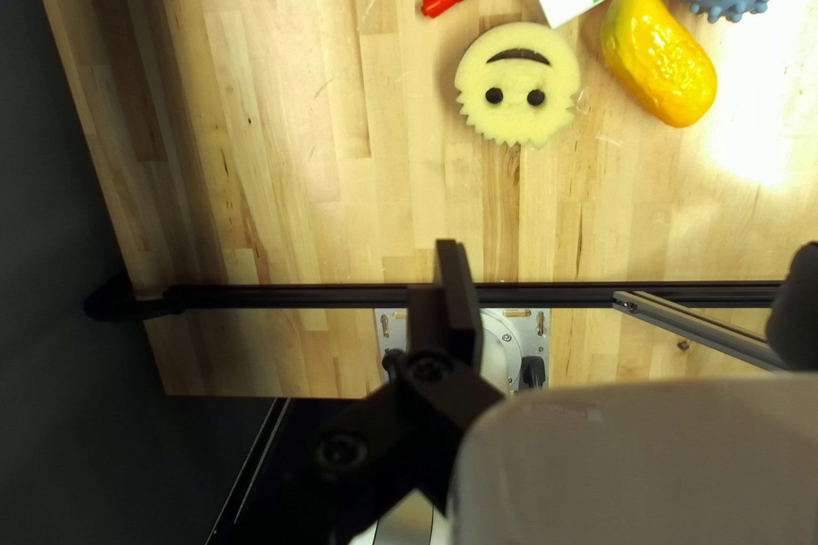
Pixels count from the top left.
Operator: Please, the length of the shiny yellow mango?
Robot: 11.4 cm.
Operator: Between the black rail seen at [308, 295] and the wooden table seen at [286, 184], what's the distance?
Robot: 12.2 cm.
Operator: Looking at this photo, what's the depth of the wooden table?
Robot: 57.5 cm.
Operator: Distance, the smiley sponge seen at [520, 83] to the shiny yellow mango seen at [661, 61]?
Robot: 10.6 cm.
